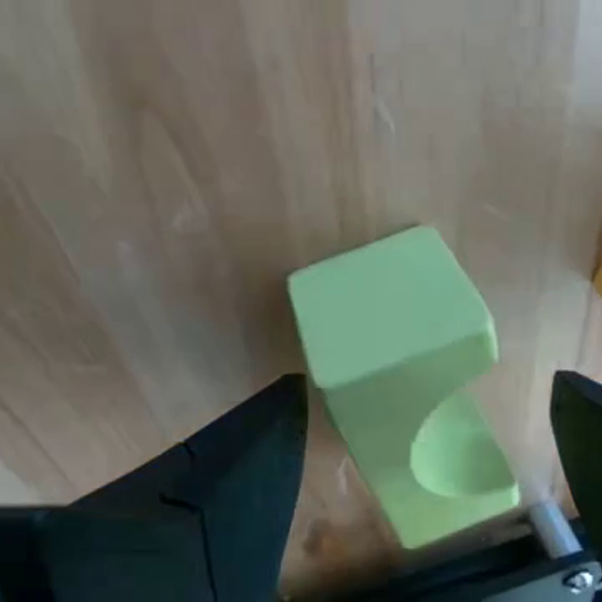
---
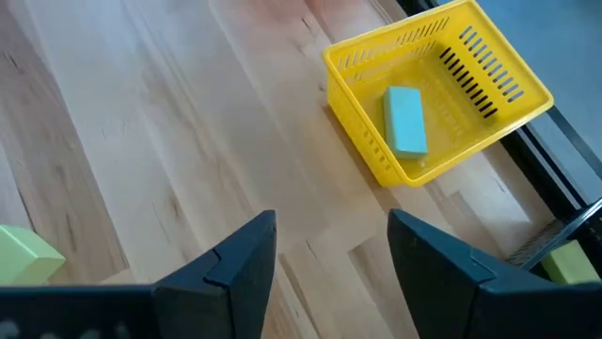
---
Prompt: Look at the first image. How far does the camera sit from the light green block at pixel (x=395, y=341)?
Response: 8.2 cm

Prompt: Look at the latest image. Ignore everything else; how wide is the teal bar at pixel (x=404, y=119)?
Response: 3.2 cm

